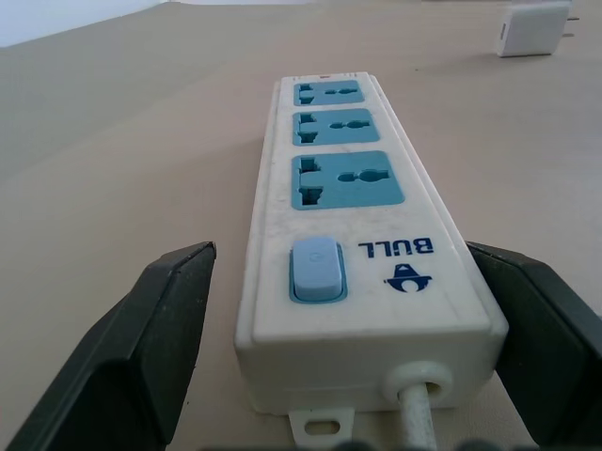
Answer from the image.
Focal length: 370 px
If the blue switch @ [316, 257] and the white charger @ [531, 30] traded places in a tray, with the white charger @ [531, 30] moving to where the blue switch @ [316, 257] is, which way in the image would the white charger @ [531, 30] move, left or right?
left
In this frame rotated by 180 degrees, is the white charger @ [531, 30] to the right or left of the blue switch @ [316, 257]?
left
